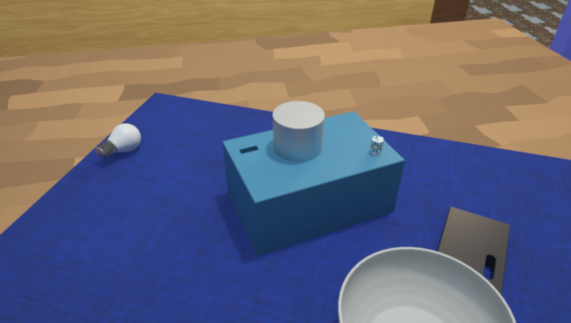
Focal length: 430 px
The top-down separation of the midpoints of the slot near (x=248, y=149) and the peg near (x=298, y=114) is 3.3 cm.
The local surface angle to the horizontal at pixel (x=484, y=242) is 0°.
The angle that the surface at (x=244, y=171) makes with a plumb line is 89°.
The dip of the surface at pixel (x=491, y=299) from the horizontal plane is 83°.
